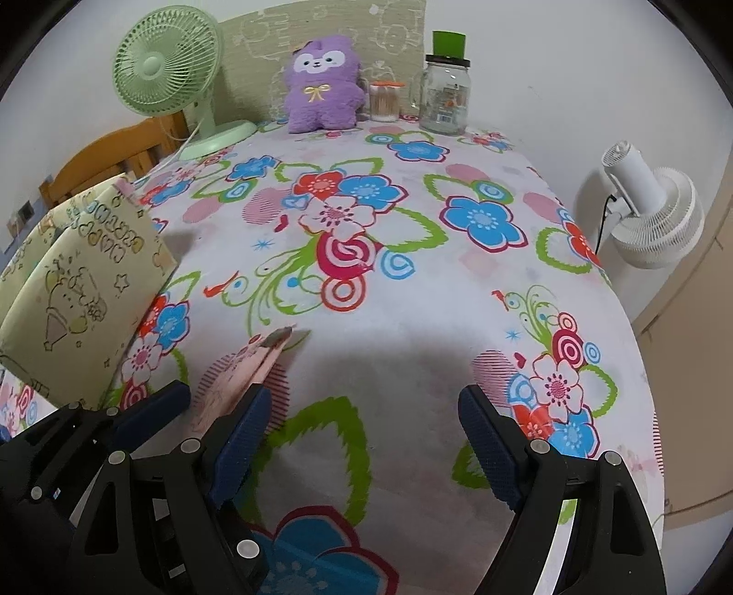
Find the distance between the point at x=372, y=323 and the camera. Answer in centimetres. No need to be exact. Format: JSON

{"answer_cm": 16}

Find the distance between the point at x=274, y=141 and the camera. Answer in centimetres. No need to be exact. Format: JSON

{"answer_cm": 38}

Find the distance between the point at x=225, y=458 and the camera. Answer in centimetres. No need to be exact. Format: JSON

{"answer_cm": 7}

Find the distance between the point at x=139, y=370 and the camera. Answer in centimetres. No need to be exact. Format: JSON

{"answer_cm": 14}

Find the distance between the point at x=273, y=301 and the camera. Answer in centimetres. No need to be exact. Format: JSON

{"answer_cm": 17}

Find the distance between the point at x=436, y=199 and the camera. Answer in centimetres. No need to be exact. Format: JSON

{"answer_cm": 24}

